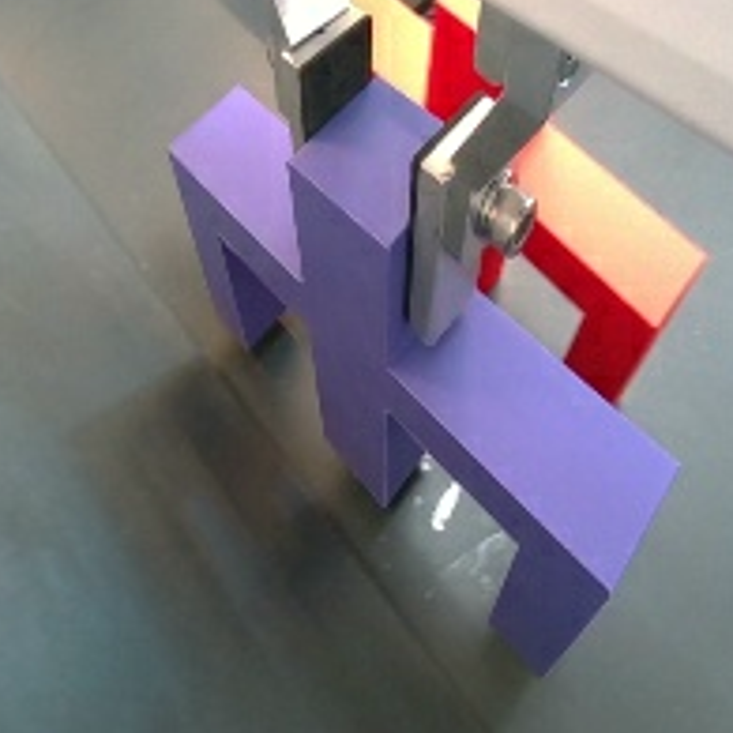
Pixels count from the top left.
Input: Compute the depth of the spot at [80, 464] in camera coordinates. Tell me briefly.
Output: The depth of the spot at [80, 464] is 6.2 in.
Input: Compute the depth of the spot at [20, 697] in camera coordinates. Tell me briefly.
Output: The depth of the spot at [20, 697] is 4.3 in.
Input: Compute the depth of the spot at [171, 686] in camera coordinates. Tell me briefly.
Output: The depth of the spot at [171, 686] is 5.1 in.
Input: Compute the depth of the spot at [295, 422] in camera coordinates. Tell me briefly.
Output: The depth of the spot at [295, 422] is 9.2 in.
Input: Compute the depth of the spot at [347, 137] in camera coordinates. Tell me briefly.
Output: The depth of the spot at [347, 137] is 5.3 in.
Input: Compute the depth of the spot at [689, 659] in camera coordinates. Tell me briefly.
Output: The depth of the spot at [689, 659] is 7.9 in.
